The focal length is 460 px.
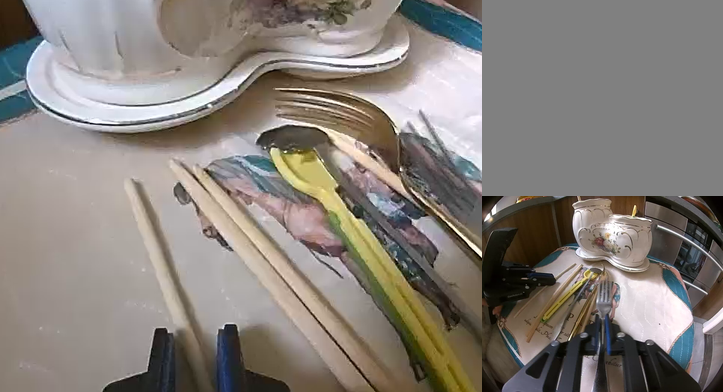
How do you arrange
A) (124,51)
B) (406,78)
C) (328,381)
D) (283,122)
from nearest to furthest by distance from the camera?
(328,381) < (124,51) < (283,122) < (406,78)

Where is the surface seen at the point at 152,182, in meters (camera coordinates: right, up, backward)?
(-0.033, 0.005, -0.169)

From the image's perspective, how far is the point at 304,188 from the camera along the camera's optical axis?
166mm

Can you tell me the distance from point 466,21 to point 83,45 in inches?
10.67

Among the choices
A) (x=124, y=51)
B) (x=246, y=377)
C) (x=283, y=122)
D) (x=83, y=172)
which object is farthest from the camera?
(x=283, y=122)

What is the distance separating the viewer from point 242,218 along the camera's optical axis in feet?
0.524

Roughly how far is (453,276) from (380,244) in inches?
1.15

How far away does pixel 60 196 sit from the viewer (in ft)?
0.528

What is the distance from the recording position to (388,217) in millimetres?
165

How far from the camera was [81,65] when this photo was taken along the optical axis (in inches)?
6.12

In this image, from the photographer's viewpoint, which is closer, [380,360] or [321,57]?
[380,360]

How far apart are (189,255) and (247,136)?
0.204 ft

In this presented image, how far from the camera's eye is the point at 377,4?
17.4cm

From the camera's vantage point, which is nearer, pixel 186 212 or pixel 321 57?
pixel 186 212

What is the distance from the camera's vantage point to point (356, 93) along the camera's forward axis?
0.705 feet

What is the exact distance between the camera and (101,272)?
0.464 feet

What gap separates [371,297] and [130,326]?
7.6 cm

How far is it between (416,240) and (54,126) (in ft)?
0.504

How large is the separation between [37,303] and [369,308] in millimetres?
105

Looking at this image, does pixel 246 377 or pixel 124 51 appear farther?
pixel 124 51

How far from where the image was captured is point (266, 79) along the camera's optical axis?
8.27 inches

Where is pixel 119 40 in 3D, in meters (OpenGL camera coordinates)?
(-0.039, 0.052, -0.143)

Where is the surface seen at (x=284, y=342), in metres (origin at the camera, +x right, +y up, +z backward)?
(0.013, -0.042, -0.130)
